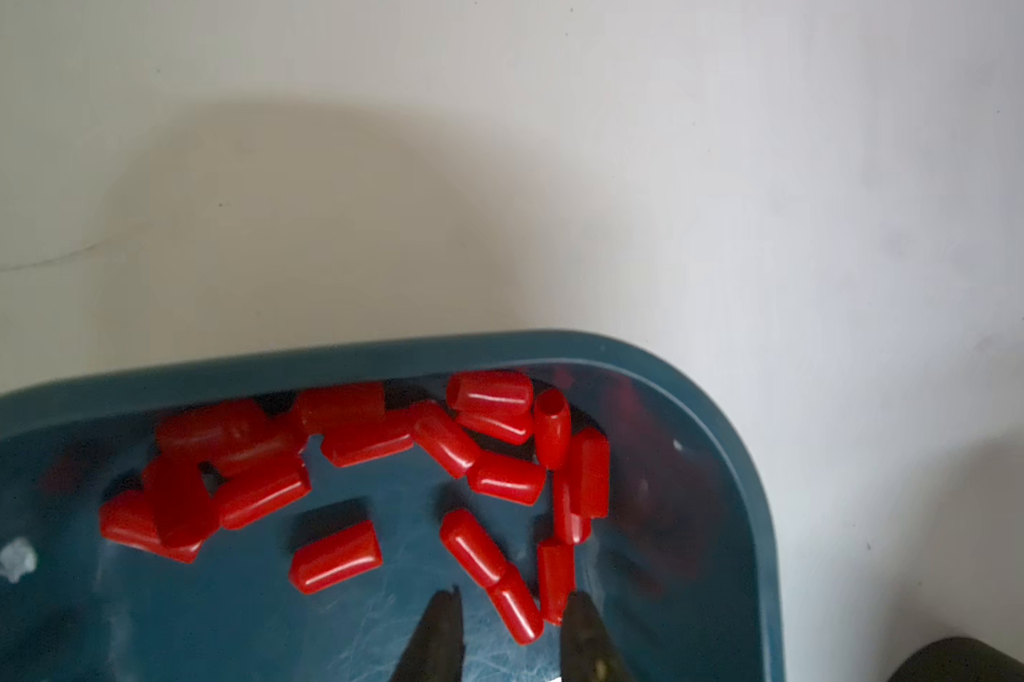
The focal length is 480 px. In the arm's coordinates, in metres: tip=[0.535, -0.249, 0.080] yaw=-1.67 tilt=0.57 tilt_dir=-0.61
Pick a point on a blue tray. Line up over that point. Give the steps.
Blue tray: pixel (33, 648)
Where the gripper would land: (465, 533)
Error right in the image: about -0.099 m
Error up in the image: about -0.012 m
Image right, in the arm's axes = (cos(yaw), sin(yaw)) = (cos(-1.67), sin(-1.67)) = (-0.099, -0.995)
Image up, in the arm's axes = (-sin(yaw), cos(yaw)) = (0.995, -0.099)
Move = error right * image right + error up * image up = -0.099 * (-0.099, -0.995) + (-0.012) * (0.995, -0.099) = (-0.002, 0.100) m
Goal = tip + move = (0.535, -0.249) + (-0.002, 0.100) = (0.533, -0.149) m
Length of the move = sqrt((-0.002)^2 + 0.100^2) = 0.100 m
Lined up already (within 0.02 m)? 0.100 >= 0.02, so no
